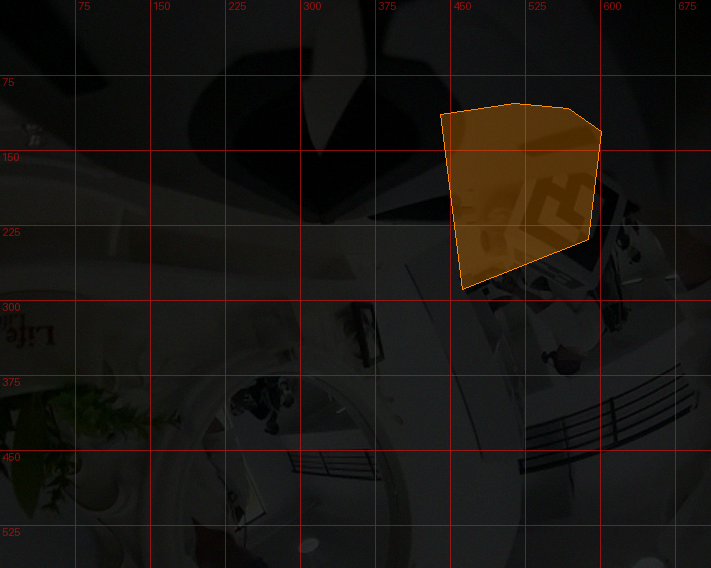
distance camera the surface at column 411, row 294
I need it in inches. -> Approximately 51.4 inches.
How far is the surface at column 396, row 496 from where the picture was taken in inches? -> Maybe 15.8 inches.
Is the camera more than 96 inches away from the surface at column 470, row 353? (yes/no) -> No
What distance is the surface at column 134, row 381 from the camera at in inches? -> Looks like 6.7 inches.
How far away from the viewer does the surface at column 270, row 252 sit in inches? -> Somewhere near 14.6 inches.
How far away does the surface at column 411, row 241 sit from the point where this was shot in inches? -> It's roughly 23.4 inches from the lens.
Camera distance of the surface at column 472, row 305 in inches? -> Approximately 50.7 inches.
